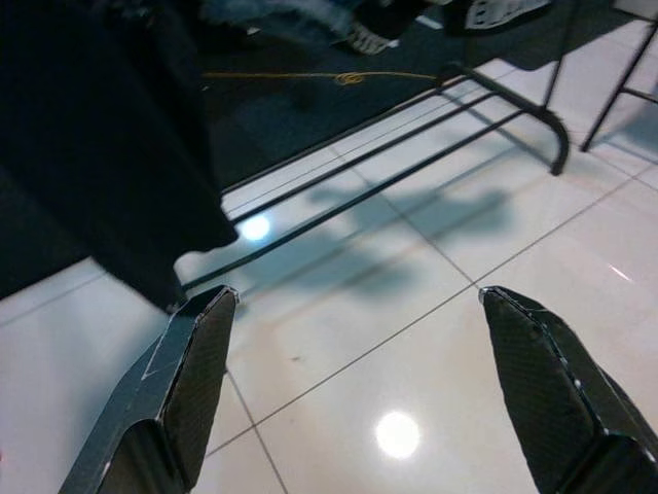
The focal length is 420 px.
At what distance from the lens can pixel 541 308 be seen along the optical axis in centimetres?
9.4

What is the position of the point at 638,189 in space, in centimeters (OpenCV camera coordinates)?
(76.8, -13.6, 104.6)

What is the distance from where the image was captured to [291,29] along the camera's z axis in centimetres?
59.3

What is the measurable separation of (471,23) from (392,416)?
0.731 meters

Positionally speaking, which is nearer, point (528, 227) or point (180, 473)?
point (180, 473)

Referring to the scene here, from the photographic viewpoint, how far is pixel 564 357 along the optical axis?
0.255ft

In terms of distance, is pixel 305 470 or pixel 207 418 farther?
pixel 305 470

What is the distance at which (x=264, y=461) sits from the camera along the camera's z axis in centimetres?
78.3

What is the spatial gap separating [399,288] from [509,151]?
54.5 centimetres

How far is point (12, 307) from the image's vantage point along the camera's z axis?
1076 millimetres

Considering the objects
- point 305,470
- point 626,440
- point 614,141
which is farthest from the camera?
point 614,141

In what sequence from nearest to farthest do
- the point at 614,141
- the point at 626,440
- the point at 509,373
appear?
the point at 626,440 < the point at 509,373 < the point at 614,141

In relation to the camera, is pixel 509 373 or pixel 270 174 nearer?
pixel 509 373

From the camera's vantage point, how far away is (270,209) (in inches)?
44.97

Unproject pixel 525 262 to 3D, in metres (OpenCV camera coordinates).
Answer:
(0.444, 0.043, 0.961)

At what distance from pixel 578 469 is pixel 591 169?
1239 mm

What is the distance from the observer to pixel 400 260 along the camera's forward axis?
3.296ft

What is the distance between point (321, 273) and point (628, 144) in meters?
0.916

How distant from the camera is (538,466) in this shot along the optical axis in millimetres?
81

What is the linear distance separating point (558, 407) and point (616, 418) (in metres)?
0.010

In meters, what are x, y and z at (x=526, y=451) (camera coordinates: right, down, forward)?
(0.040, 0.043, 0.086)

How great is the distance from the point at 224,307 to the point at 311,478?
0.771m

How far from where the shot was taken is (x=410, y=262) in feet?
3.273
